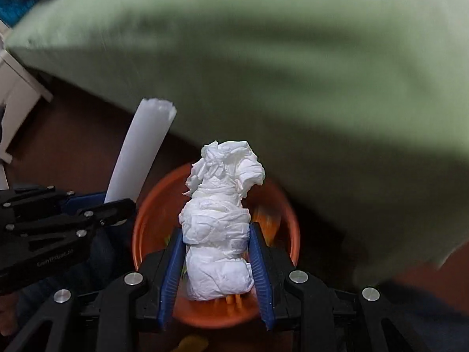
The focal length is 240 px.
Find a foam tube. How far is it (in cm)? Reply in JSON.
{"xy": [154, 116], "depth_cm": 17.1}
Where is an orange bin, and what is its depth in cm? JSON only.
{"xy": [156, 219], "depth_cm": 38.4}
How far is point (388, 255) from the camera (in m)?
0.23
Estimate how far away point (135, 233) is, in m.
0.34
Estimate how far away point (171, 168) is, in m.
0.74
